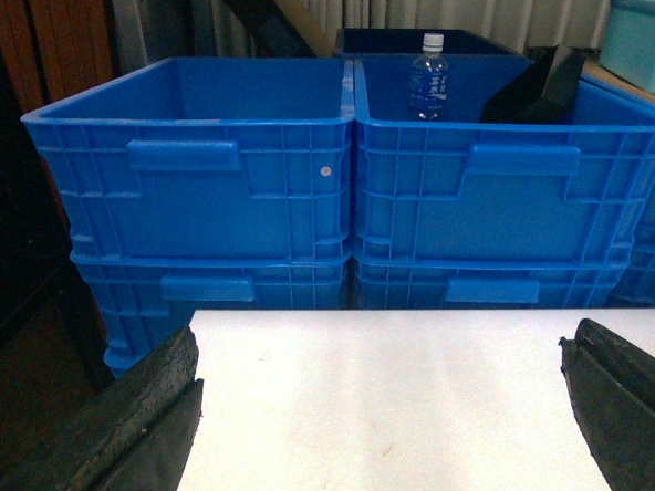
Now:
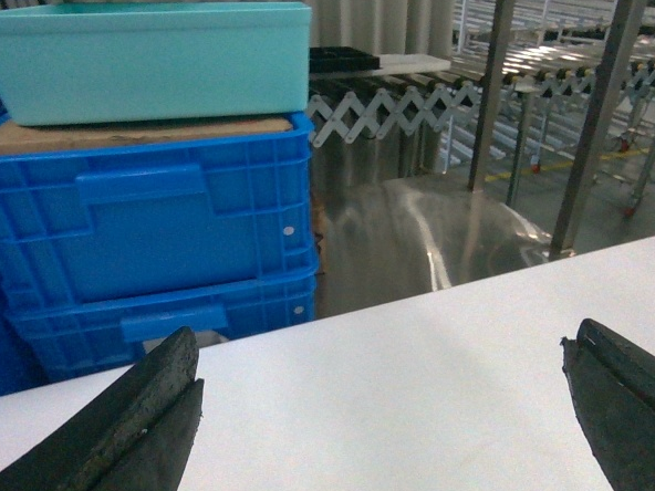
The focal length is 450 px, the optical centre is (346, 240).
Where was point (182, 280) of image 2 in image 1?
[509, 253]
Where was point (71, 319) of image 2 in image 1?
[408, 272]
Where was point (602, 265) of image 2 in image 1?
out of view
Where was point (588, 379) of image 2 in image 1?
on the gripper
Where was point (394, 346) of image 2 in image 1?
out of view
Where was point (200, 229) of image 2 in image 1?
[547, 209]
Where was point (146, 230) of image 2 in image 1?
[503, 202]
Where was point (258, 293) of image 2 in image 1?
[567, 277]
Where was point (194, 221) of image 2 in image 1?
[545, 200]
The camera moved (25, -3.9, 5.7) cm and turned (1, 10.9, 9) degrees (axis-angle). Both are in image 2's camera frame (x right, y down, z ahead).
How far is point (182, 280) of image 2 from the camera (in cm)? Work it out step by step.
Same point in image 1: (509, 253)
Lens distortion: small
Without the rotation = (509, 253) rotated by (-1, -10.9, -9) degrees = (418, 242)
Shift in x = 418 − 182 = 236 px
Pixels from centre = 418 − 346 = 72 px
Depth = (focal length × move right − pixels from centre × move ahead) ÷ shift = (450 × 25 − 72 × 5.7) ÷ 236 = (11250 − 410.4) ÷ 236 = 10839.6 ÷ 236 = 45.9 cm
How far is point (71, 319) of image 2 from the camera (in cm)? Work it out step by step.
Same point in image 1: (408, 272)
Lens distortion: small
Without the rotation = (408, 272) rotated by (-1, -10.9, -9) degrees = (327, 276)
Shift in x = 327 − 71 = 256 px
Pixels from centre = 327 − 346 = -19 px
Depth = (focal length × move right − pixels from centre × move ahead) ÷ shift = (450 × 25 − (-19) × 5.7) ÷ 256 = (11250 − (-108.3)) ÷ 256 = 11358.3 ÷ 256 = 44.4 cm
